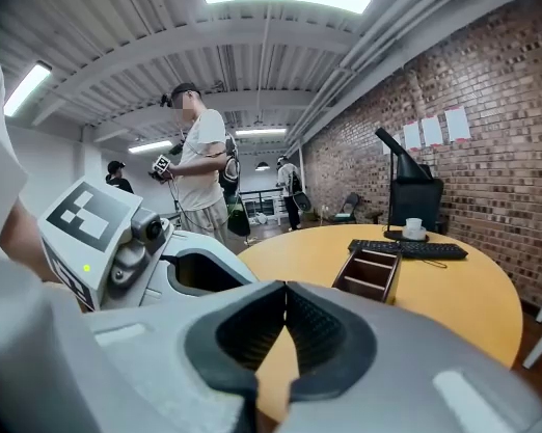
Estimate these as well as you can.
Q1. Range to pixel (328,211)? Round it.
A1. Roughly 3.8 m

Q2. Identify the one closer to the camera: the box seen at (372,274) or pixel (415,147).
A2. The box seen at (372,274)

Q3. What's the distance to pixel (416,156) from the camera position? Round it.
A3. Roughly 1.2 m

